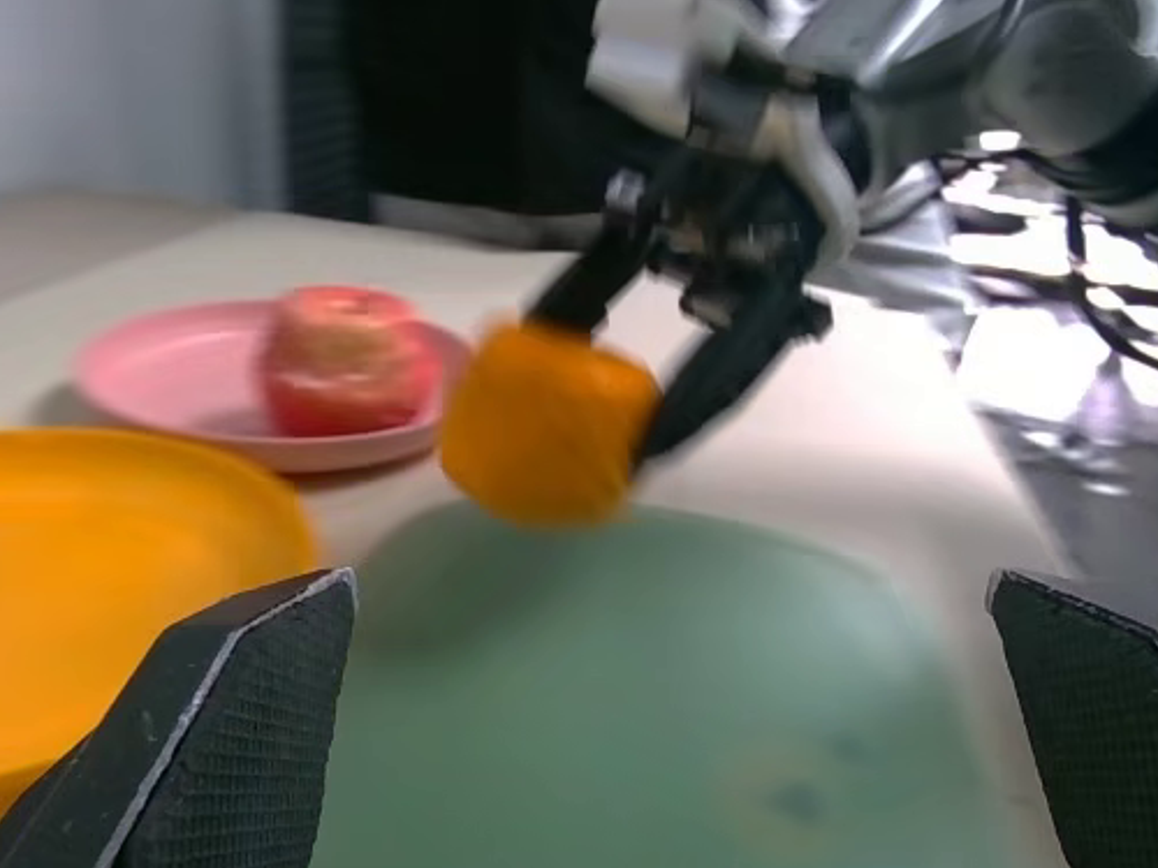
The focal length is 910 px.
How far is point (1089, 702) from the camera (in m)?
0.079
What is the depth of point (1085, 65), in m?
0.302
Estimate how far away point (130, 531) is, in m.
0.334
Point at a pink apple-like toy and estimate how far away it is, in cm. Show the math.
Position in the image: (341, 357)
Edge pixels: (349, 288), (349, 434)
Apparent span = 434 − 288 = 146 px
Real span ≈ 6.5 cm
Distance = focal length × real span ÷ apparent span = 910 × 6.5 ÷ 146 = 40.5 cm
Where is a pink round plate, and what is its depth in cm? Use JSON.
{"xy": [163, 373], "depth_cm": 46.0}
